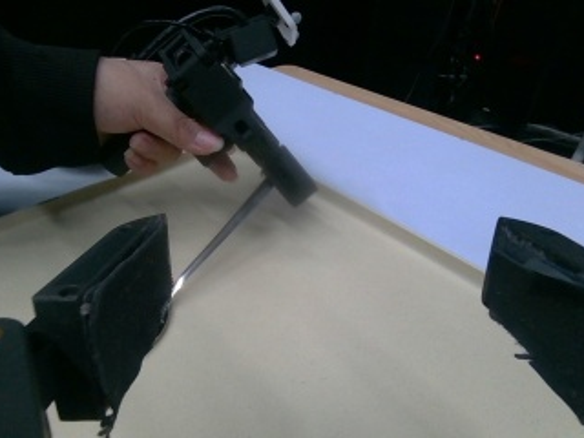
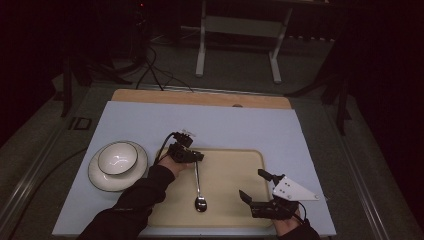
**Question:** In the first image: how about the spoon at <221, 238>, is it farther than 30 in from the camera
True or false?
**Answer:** false

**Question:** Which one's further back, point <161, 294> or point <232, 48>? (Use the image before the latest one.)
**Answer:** It would be point <232, 48>.

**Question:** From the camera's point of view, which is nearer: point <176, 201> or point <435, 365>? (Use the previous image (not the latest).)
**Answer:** That's point <435, 365>.

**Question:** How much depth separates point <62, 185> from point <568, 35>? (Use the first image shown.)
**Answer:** The gap is 43.3 in.

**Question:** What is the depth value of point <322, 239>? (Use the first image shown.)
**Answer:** That's 12.3 in.

